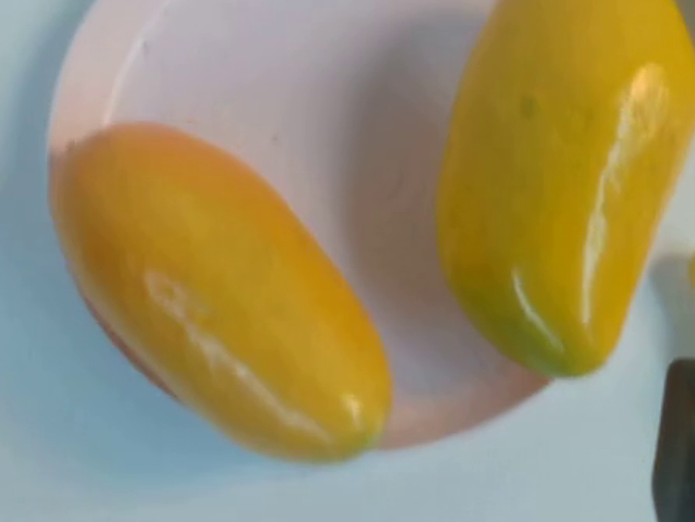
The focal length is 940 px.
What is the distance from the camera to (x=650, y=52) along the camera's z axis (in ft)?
0.751

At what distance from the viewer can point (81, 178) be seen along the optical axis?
0.855 ft

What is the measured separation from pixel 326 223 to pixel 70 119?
3.53 inches

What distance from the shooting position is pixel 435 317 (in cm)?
29.6

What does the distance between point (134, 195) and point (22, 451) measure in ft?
0.354

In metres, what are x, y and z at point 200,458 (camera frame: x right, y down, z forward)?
(-0.046, 0.062, 0.301)

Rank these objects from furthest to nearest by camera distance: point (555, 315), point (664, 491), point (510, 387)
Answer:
point (510, 387), point (555, 315), point (664, 491)

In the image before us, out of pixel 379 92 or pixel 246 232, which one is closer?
pixel 246 232

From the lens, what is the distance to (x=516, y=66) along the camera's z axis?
23.7 centimetres

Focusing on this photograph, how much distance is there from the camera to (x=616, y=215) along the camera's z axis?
0.226 metres

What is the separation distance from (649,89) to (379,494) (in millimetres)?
146

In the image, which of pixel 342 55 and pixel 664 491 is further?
pixel 342 55

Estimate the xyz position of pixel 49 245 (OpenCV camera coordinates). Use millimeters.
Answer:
(-98, -5, 316)

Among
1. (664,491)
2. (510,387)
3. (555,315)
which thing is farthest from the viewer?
(510,387)

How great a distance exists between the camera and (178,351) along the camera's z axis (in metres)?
0.249

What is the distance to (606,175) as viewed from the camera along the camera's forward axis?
0.737ft

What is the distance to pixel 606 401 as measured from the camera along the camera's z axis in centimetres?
28.8

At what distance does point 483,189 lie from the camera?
0.784 feet

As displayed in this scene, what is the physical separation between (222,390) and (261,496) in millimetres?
66

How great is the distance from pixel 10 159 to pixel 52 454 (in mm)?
98

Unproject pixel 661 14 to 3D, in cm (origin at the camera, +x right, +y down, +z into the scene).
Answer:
(8.0, -6.3, 23.6)

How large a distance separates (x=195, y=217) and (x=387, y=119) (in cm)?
8.7
